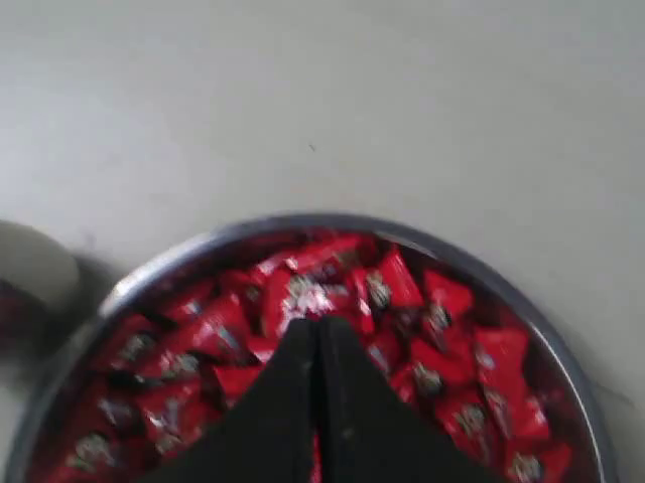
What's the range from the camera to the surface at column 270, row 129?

The camera sees the surface at column 270, row 129 at a depth of 26.9 centimeters.

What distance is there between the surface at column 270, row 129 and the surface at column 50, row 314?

The Euclidean distance from the surface at column 270, row 129 to the surface at column 50, row 314 measures 13.7 centimeters.

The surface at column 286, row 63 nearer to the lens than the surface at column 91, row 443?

No

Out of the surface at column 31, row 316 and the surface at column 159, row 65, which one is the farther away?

Comparing the surface at column 31, row 316 with the surface at column 159, row 65, the object at greater depth is the surface at column 159, row 65.

